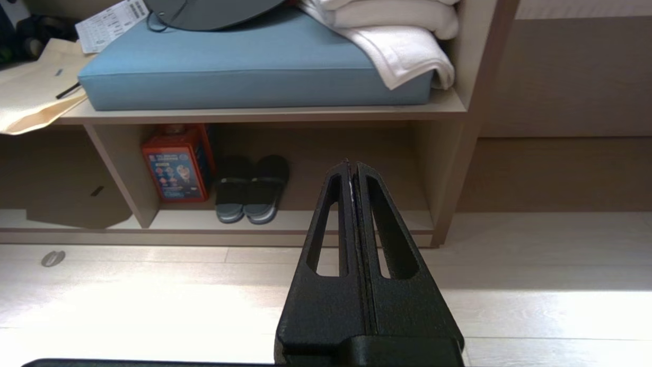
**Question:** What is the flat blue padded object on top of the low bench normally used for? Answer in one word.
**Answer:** Sitting

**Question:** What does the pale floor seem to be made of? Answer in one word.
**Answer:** Wood

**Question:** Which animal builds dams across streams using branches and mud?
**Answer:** The beaver

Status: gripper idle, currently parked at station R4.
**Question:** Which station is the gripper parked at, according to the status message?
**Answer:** The gripper is parked at station R4.

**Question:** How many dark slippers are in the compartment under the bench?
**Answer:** Two slippers

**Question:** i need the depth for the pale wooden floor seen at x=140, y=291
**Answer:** The pale wooden floor seen at x=140, y=291 sits 87.9 centimeters from the camera.

